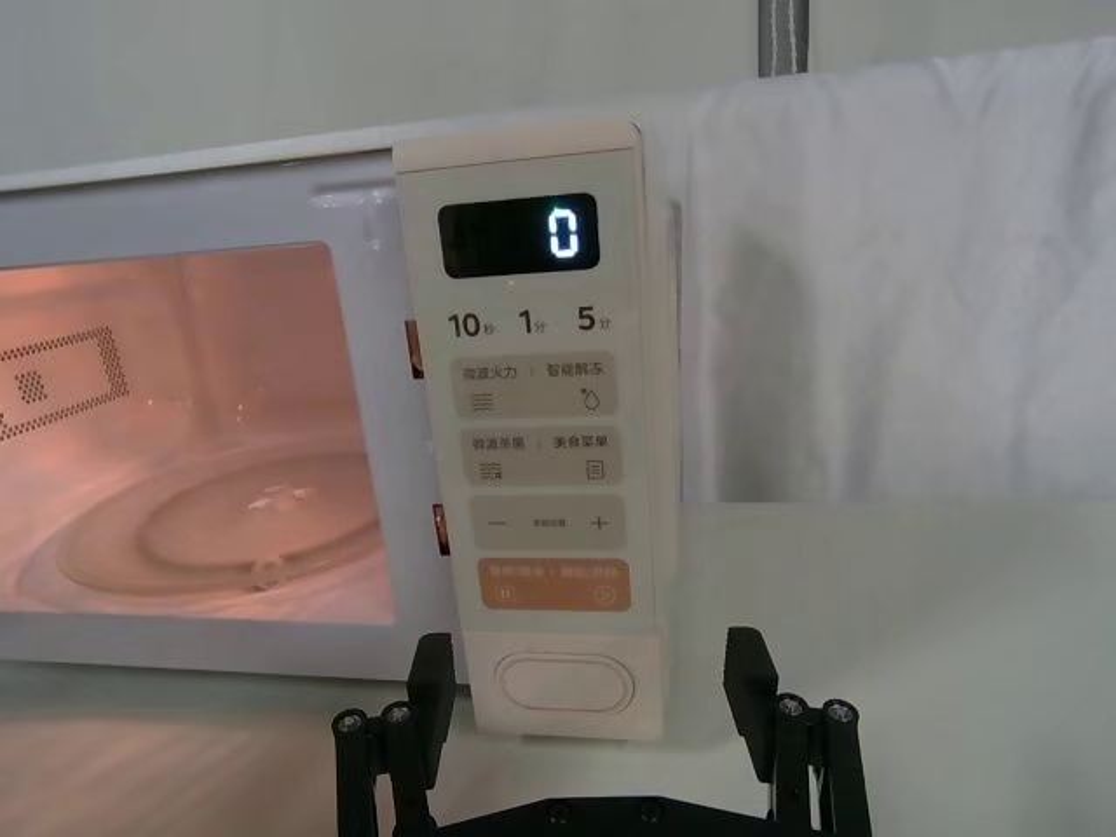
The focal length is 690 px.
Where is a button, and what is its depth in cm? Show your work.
Pixel: (536, 680)
Edges: (497, 680), (633, 684)
Size in the image = √((633 - 497)² + (684 - 680)²) = 136 px
Actual size ≈ 5.6 cm
Depth = focal length × actual size / size in the image = 690 × 5.6 / 136 = 28.4 cm
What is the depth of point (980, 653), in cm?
33.7
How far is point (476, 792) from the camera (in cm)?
28.1
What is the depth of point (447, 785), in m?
0.28
